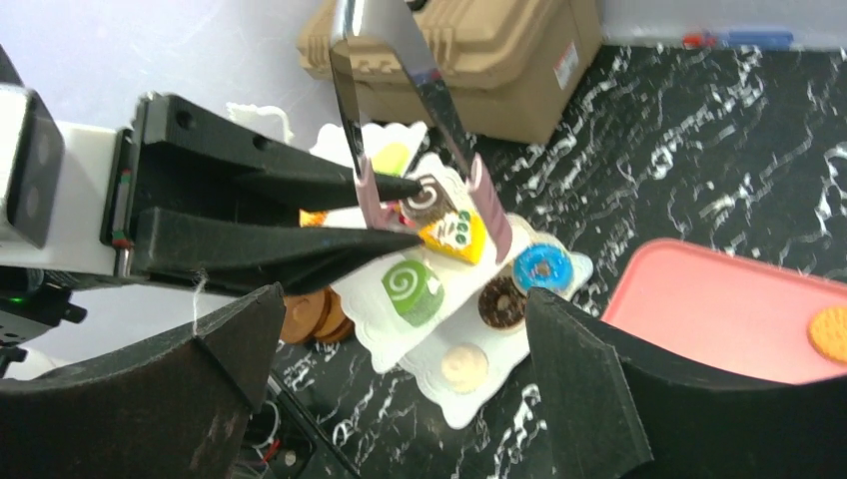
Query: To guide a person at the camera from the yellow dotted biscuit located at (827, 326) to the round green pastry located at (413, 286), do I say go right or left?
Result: left
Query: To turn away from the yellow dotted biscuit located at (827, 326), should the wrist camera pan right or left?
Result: left
